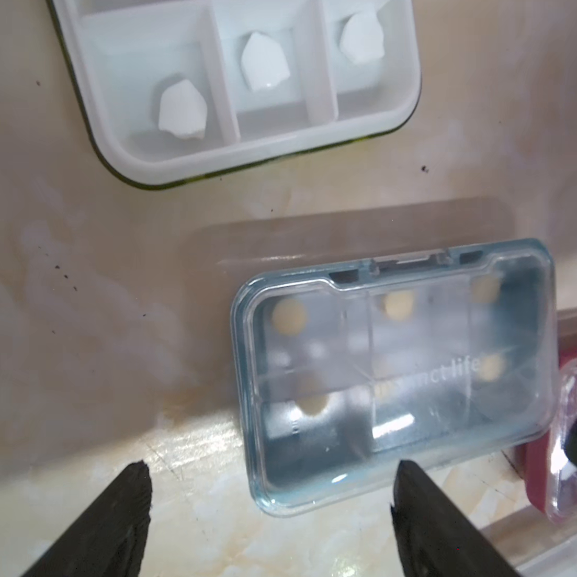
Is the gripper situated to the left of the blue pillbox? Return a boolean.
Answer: true
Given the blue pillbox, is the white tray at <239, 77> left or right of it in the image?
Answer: left
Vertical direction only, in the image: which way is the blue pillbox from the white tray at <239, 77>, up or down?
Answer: down
